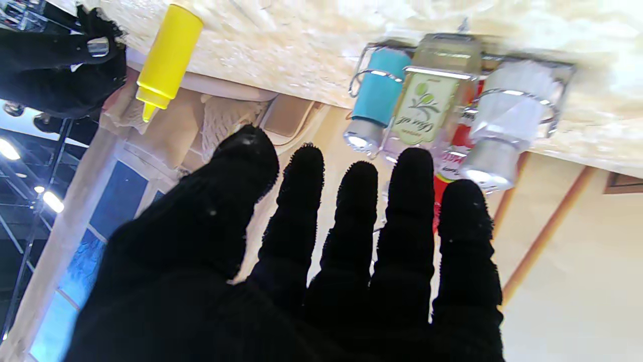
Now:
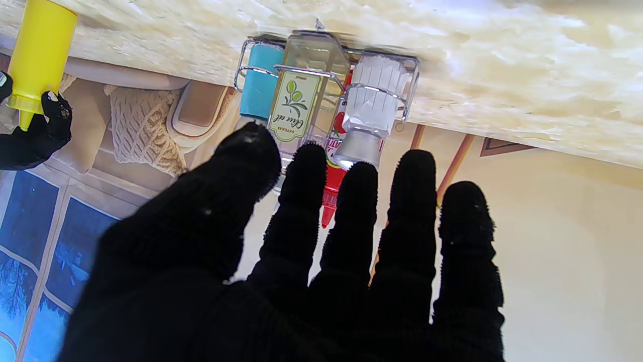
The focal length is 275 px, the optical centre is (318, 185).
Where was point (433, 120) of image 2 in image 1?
[548, 146]
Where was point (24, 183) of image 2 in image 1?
[120, 173]
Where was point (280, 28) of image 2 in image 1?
[413, 32]
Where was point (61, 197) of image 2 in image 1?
[149, 189]
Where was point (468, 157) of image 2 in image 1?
[587, 193]
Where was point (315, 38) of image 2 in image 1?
[452, 41]
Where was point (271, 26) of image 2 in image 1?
[402, 30]
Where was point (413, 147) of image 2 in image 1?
[518, 175]
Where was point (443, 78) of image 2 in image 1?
[597, 91]
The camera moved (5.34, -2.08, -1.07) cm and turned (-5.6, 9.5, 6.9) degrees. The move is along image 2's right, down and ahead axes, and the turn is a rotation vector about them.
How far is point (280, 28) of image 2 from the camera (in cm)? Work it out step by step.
In image 1: (413, 32)
Lens distortion: small
With the camera's turn undone = (413, 32) rotated by (5.6, -9.5, -6.9) degrees = (348, -7)
Parallax in x = 348 - 280 = 68 px
Pixels from centre = 348 - 318 = 30 px
Depth = (focal length * move right - pixels from centre * move ahead) / parallax = (275 * 5.34 - 30 * (-1.07)) / 68 = (1468.5 - (-32.1)) / 68 = 1500.6 / 68 = 22.1 cm
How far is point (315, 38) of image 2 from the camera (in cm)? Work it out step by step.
In image 1: (452, 41)
Lens distortion: small
With the camera's turn undone = (452, 41) rotated by (5.6, -9.5, -6.9) degrees = (386, 2)
Parallax in x = 386 - 315 = 71 px
Pixels from centre = 386 - 318 = 68 px
Depth = (focal length * move right - pixels from centre * move ahead) / parallax = (275 * 5.34 - 68 * (-1.07)) / 71 = (1468.5 - (-72.76)) / 71 = 1541.26 / 71 = 21.7 cm
